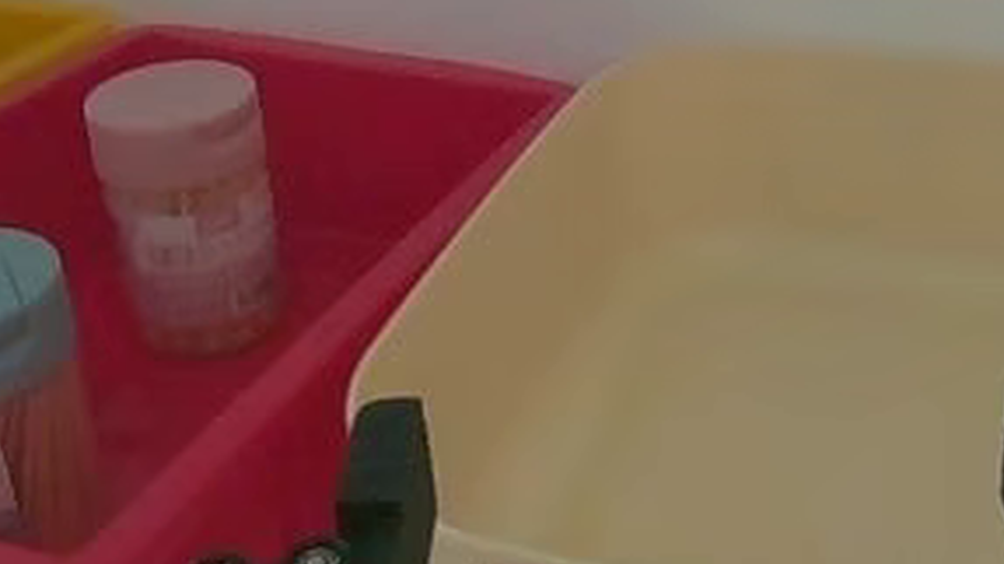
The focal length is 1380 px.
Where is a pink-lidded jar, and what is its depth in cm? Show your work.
Position in the image: (180, 152)
Endpoints: (164, 63), (213, 353)
Span in the image = √((213 − 164)² + (353 − 63)²) = 294 px
True span ≈ 9.1 cm
Depth = focal length × true span ÷ span in the image = 1380 × 9.1 ÷ 294 = 42.7 cm
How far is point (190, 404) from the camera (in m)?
0.409
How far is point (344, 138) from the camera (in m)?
0.480
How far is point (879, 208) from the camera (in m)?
0.470
